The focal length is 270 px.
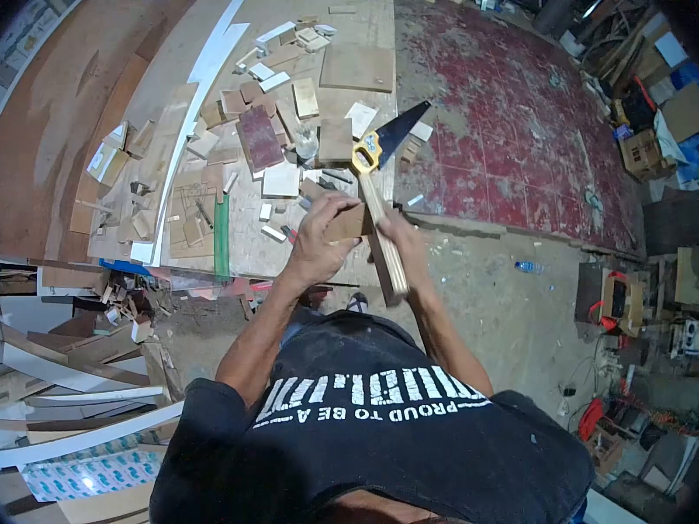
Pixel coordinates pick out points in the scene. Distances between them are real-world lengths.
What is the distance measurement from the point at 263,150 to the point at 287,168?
9.6cm

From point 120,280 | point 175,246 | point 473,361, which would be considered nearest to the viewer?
point 473,361

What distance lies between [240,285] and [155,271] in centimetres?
33.1

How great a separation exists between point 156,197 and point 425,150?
1334 mm

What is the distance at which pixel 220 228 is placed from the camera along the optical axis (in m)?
0.717

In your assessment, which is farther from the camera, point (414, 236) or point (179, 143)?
point (179, 143)

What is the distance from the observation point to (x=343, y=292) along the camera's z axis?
4.796ft

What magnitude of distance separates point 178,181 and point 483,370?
3.146 ft

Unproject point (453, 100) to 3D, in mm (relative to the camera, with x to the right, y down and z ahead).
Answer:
(684, -1054, 1427)

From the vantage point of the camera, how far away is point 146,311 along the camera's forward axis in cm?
133.6

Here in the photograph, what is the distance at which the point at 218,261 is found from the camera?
712 millimetres

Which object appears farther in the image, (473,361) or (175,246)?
(175,246)

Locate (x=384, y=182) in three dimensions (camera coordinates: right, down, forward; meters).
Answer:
(0.103, -0.236, 0.767)

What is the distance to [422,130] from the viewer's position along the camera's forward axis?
140.7 centimetres

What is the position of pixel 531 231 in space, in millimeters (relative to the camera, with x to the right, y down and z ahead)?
(1183, -209, 1447)

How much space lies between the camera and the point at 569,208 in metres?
1.458

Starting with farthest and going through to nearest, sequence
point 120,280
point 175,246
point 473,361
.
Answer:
point 120,280, point 175,246, point 473,361

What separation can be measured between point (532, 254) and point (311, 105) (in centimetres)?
160.0

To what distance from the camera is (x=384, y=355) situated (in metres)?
0.357

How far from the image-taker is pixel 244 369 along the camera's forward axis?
33.7cm

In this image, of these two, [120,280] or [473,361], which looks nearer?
[473,361]

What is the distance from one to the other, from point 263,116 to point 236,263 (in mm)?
458

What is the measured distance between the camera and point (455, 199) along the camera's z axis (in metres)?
1.383
